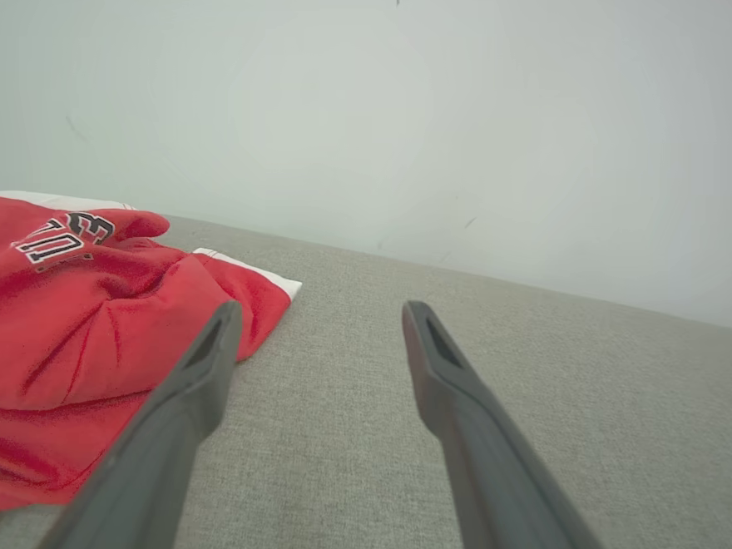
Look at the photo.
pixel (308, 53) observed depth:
482 millimeters
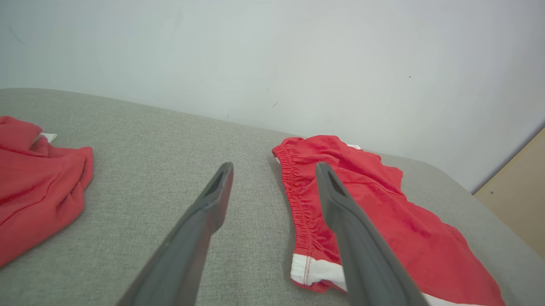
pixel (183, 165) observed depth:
251 millimeters
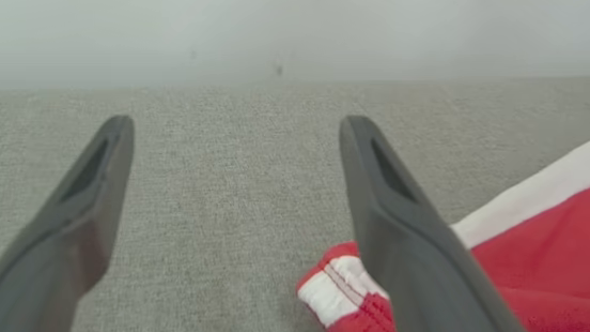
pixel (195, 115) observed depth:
300 millimeters
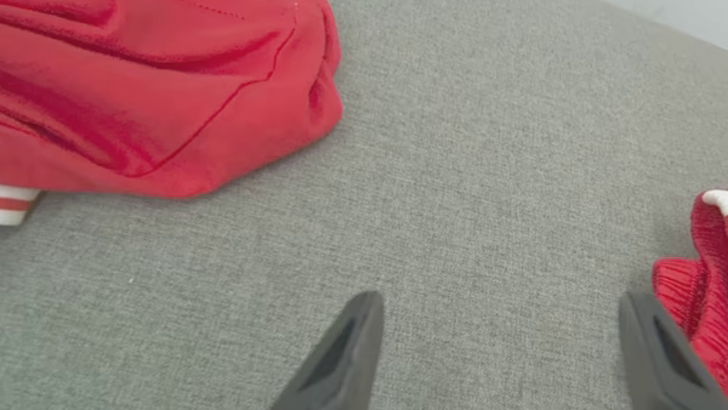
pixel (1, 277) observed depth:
190 millimeters
